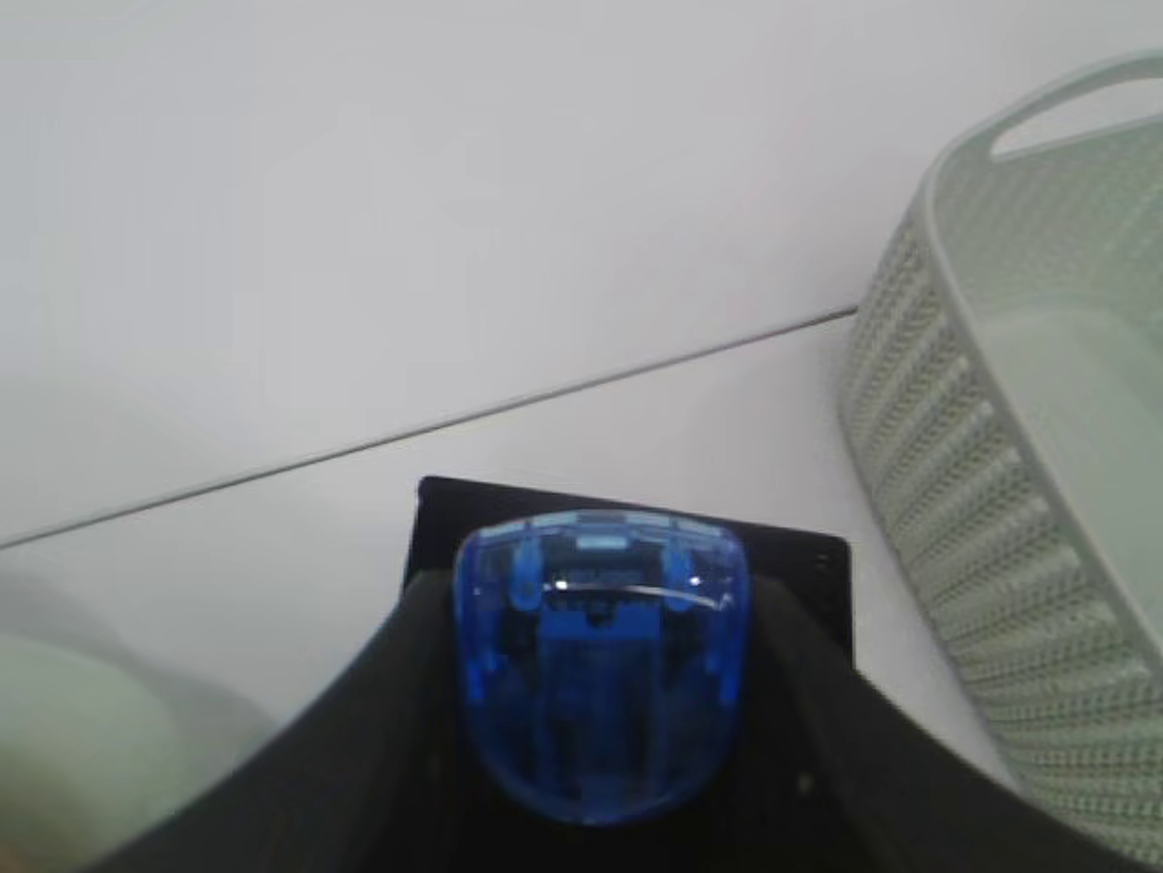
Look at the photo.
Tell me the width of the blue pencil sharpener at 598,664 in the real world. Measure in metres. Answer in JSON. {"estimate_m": 0.033}
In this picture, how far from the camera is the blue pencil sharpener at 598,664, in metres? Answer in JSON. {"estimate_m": 0.100}
